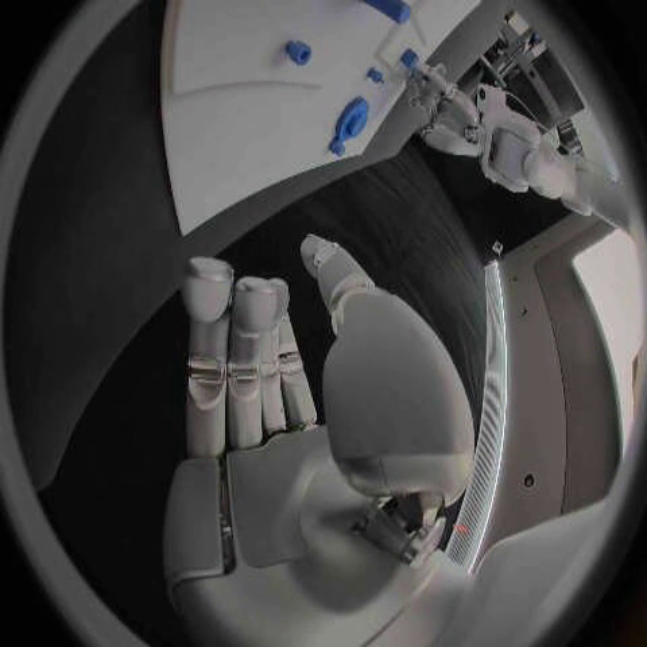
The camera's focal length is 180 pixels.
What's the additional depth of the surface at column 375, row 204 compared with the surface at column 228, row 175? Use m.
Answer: Approx. 0.928m.
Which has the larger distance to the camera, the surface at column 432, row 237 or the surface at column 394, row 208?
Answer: The surface at column 432, row 237.
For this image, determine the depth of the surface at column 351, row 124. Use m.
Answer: Approx. 0.190m.
